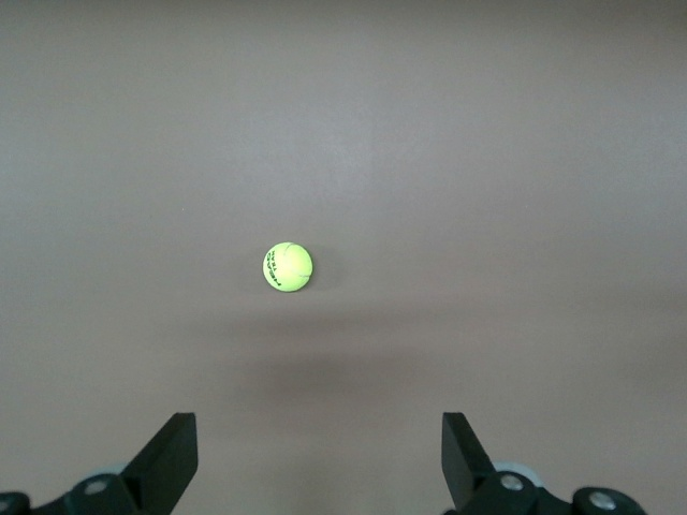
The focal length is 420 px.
What depth does the camera see point (85, 411) at?
614 millimeters
the depth at point (8, 344)?
600 millimeters
What is the distance between the camera and point (221, 398)?
618 millimeters
Has point (257, 53) got more than 1000 millimeters of space between it and the camera? Yes or no?
no
how far apart point (77, 56) and point (8, 344)
423 millimeters
